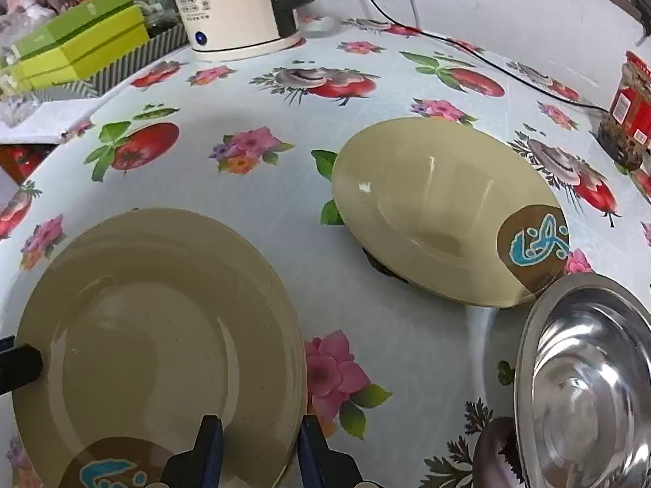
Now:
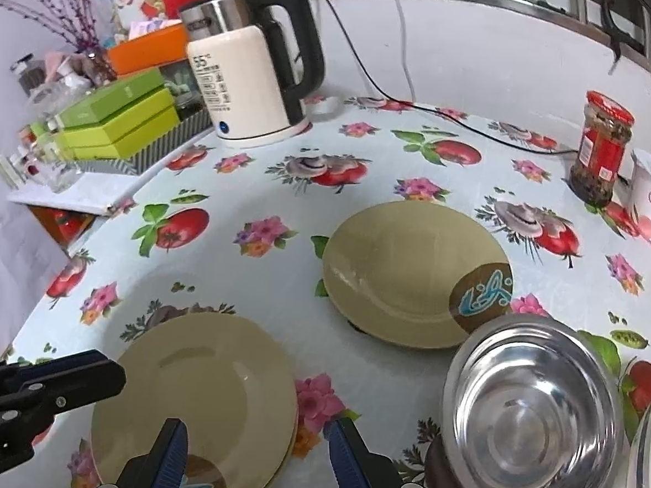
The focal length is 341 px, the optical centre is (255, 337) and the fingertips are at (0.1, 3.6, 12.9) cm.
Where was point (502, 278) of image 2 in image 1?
[556, 224]
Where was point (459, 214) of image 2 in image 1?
[496, 142]
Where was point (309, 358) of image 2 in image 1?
[315, 310]
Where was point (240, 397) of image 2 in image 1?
[218, 366]
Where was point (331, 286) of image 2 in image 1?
[346, 211]
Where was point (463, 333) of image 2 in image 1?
[521, 287]
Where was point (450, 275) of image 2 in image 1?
[494, 213]
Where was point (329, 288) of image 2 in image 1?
[343, 214]
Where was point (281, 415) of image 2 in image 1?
[280, 395]
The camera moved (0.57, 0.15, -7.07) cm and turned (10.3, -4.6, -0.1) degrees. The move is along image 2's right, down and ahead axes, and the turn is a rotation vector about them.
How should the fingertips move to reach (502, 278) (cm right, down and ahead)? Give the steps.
Same point in image 1: (556, 224)
Lens distortion: too large to triangulate
Estimated depth ≈ 19.8 cm
Right of the camera ≈ 18.0 cm
Down from the camera ≈ -4.4 cm
From the fingertips = (right, down, depth) - fingertips = (18.0, -4.4, 19.8) - (0.1, 3.6, 12.9) = (17.9, -8.0, 6.9) cm
Between the fingers? no
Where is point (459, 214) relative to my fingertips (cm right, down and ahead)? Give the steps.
Same point in image 1: (496, 142)
Lens distortion: too large to triangulate
Estimated depth ≈ 23.9 cm
Right of the camera ≈ 17.4 cm
Down from the camera ≈ -10.5 cm
From the fingertips = (right, down, depth) - fingertips = (17.4, -10.5, 23.9) - (0.1, 3.6, 12.9) = (17.3, -14.1, 11.0) cm
Between the fingers? no
